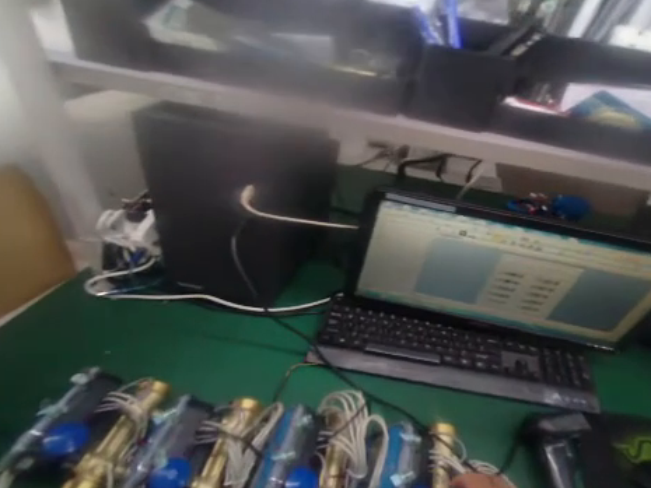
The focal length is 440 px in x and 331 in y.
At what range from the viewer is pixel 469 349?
68.3cm

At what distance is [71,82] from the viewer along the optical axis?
550 mm

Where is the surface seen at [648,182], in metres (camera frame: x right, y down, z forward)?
(0.346, -0.087, 0.432)

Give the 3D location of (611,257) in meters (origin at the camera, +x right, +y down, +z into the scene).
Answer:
(0.366, 0.024, 0.527)

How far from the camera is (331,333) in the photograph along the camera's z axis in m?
0.698

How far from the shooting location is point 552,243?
0.541m

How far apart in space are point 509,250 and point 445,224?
0.100 meters

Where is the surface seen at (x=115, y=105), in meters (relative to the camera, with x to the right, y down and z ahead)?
(-0.256, -0.229, 0.577)

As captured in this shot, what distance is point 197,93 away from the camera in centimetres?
50.8

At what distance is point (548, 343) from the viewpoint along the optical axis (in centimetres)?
69.7

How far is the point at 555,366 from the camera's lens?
66.6 cm

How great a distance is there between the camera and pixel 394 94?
42.6 centimetres

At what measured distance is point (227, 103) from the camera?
1.657 ft
